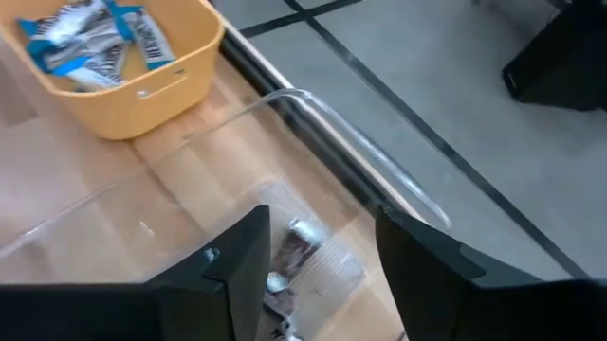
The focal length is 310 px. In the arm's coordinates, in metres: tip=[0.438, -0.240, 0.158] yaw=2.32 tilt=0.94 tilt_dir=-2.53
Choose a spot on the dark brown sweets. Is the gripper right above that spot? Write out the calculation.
Dark brown sweets: pixel (289, 260)
Where the gripper would land: (282, 295)
Gap right in the picture: about 0.006 m
Gap up in the picture: about 0.029 m
Picture right, in the arm's axes = (cos(yaw), sin(yaw)) = (cos(2.32), sin(2.32)) = (-0.681, 0.732)
Picture up, in the arm's axes = (-sin(yaw), cos(yaw)) = (-0.732, -0.681)
Move = gap right * picture right + gap up * picture up = 0.006 * (-0.681, 0.732) + 0.029 * (-0.732, -0.681) = (-0.025, -0.015) m
Target = tip + move = (0.438, -0.240) + (-0.025, -0.015) = (0.413, -0.255) m
Length of the move = sqrt((-0.025)^2 + (-0.015)^2) = 0.029 m
Lined up (within 0.02 m)? 0.029 >= 0.02, so no
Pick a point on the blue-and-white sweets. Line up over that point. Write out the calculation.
Blue-and-white sweets: pixel (90, 43)
Where the gripper would land: (282, 295)
Gap right in the picture: about -0.197 m
Gap up in the picture: about 0.216 m
Picture right, in the arm's axes = (cos(yaw), sin(yaw)) = (cos(2.32), sin(2.32)) = (-0.681, 0.732)
Picture up, in the arm's axes = (-sin(yaw), cos(yaw)) = (-0.732, -0.681)
Move = gap right * picture right + gap up * picture up = -0.197 * (-0.681, 0.732) + 0.216 * (-0.732, -0.681) = (-0.024, -0.291) m
Target = tip + move = (0.438, -0.240) + (-0.024, -0.291) = (0.414, -0.531) m
Length of the move = sqrt((-0.024)^2 + (-0.291)^2) = 0.292 m
Already lined up (within 0.02 m)? 0.292 >= 0.02, so no
